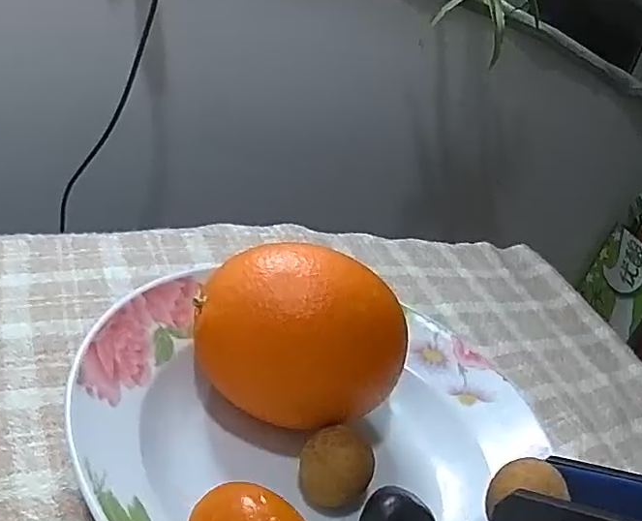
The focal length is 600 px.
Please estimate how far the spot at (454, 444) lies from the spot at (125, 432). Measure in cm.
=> My estimate is 13.0 centimetres.
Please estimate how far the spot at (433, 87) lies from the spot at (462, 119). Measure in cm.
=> My estimate is 5.7 centimetres.
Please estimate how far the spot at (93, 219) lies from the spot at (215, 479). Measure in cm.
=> My estimate is 33.7 centimetres.
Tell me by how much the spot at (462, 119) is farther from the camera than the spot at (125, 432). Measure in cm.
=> My estimate is 41.5 centimetres.
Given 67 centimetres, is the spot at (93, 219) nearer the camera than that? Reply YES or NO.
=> YES
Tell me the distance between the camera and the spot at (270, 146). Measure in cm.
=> Depth: 50.7 centimetres.
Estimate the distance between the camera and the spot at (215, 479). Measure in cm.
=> Maybe 18.5 centimetres.
